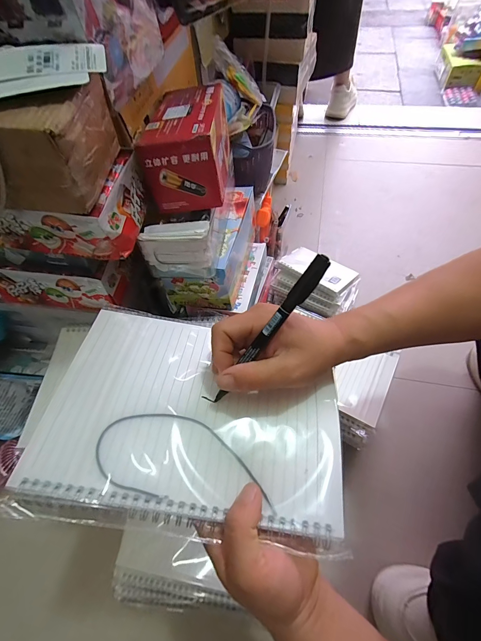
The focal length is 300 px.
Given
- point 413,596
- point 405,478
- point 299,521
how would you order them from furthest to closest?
point 405,478 → point 413,596 → point 299,521

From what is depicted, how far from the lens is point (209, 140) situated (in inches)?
13.35

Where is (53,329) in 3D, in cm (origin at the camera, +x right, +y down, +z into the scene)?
(-30.4, 1.5, 49.3)

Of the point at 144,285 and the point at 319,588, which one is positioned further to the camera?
the point at 144,285

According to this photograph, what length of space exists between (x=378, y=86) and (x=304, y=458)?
6.758 ft

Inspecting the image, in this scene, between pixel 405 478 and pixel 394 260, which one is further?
pixel 394 260

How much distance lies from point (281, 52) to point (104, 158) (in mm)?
663

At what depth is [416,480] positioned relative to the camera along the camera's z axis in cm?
53.6

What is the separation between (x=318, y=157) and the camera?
1.048 meters

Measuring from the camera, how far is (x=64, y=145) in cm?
25.5

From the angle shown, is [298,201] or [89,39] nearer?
[89,39]

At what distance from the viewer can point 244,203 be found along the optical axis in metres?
0.526

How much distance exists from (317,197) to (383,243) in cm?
24.9

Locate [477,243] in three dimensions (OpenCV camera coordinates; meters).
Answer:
(0.642, -0.209, 0.821)

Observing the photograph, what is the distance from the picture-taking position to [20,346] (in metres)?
0.569

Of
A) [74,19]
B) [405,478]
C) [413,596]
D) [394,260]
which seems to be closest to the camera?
[74,19]

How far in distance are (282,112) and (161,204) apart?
60.4 centimetres

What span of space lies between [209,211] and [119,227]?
0.123m

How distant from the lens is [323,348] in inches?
9.97

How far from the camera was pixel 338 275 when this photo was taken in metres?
0.630

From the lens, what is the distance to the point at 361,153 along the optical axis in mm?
1023

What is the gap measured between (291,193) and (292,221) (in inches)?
5.04

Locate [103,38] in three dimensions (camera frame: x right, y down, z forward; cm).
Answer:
(-13.5, -27.9, 30.0)
